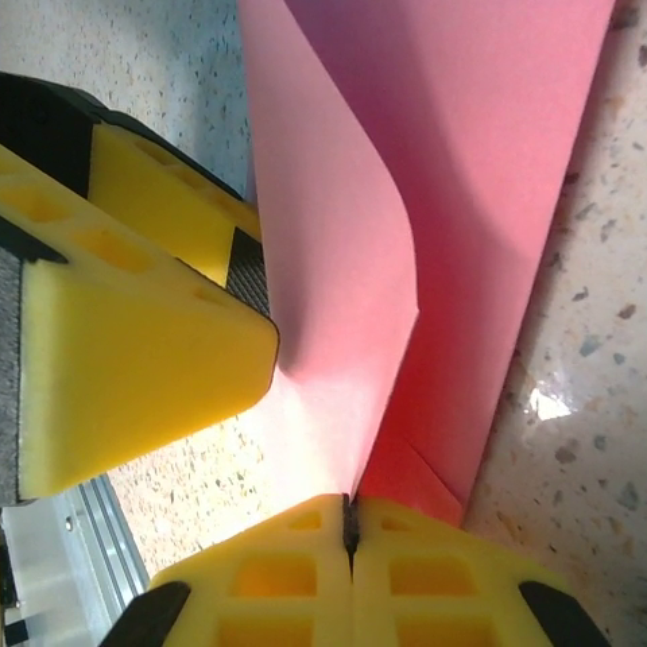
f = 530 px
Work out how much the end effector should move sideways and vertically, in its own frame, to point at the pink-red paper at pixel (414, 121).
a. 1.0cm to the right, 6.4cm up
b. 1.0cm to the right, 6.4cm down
a
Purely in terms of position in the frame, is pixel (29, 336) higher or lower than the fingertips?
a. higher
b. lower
a
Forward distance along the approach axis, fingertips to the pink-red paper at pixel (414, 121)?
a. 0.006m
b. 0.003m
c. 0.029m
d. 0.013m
c
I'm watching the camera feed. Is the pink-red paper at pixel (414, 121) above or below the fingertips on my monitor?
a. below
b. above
b
